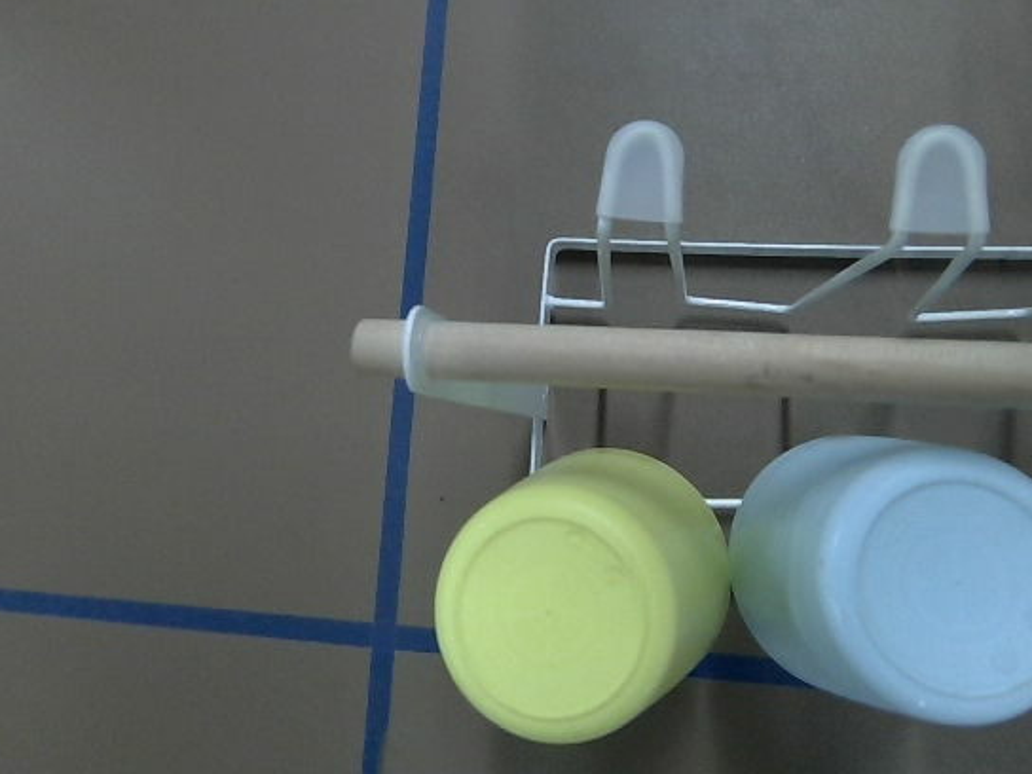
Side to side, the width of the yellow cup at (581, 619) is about 5.7 cm.
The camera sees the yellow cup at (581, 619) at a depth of 19.5 cm.
